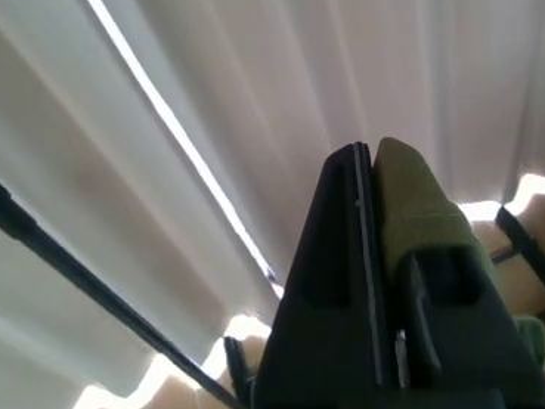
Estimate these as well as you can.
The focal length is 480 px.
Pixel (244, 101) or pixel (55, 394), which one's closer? pixel (244, 101)
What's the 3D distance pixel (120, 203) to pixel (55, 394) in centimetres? 63.4 cm
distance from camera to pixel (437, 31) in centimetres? 68.8 cm
